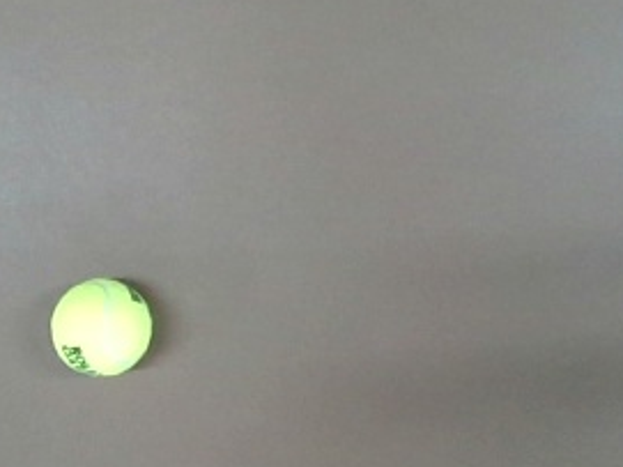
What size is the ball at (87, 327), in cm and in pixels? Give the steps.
Real size ≈ 6.6 cm
Edges: (51, 327), (150, 327)
Size in the image = 150 − 51 = 99 px
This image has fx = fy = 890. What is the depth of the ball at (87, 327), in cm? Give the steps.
Depth = focal length × real size / size in the image = 890 × 6.6 / 99 = 59.3 cm
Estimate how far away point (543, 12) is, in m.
0.63
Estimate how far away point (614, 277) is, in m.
0.65
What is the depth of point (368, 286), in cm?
64.8
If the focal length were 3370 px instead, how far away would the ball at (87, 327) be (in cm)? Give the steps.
Depth = focal length × real size / size in the image = 3370 × 6.6 / 99 = 224.7 cm
